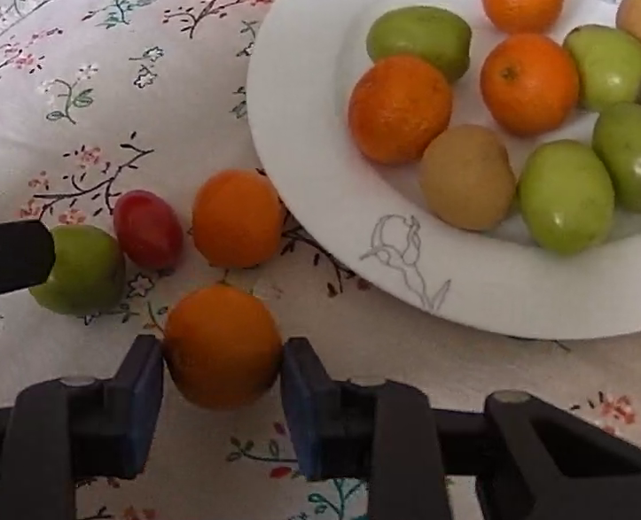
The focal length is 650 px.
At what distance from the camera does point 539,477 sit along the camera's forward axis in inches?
2.82

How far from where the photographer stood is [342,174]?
20.5 cm

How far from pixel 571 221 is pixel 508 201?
0.020 meters

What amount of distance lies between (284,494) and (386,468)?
0.330 feet

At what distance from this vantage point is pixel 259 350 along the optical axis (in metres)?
0.137

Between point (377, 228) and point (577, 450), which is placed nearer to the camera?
point (577, 450)

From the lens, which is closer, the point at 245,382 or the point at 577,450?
the point at 577,450

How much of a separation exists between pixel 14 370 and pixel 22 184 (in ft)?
0.269

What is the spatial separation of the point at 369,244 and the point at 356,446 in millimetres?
97

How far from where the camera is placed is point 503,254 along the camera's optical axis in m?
0.182

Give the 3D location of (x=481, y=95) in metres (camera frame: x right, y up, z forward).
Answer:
(0.057, 0.055, 0.219)

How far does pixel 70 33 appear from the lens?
0.973 feet

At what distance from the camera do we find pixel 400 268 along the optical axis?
183 mm

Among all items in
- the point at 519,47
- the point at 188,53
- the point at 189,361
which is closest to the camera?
the point at 189,361

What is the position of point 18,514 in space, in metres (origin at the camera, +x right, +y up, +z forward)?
(-0.030, -0.027, 0.060)

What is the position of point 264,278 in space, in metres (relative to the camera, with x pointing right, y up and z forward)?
(-0.017, -0.006, 0.204)

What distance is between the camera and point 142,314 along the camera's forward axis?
0.205 m

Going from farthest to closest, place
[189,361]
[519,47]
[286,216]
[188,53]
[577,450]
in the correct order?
[188,53]
[286,216]
[519,47]
[189,361]
[577,450]

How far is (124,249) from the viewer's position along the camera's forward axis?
0.207m

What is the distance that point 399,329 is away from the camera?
18.7 cm

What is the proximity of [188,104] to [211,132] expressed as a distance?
2.1 cm

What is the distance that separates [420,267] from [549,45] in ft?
0.261

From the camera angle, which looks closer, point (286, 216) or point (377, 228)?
point (377, 228)
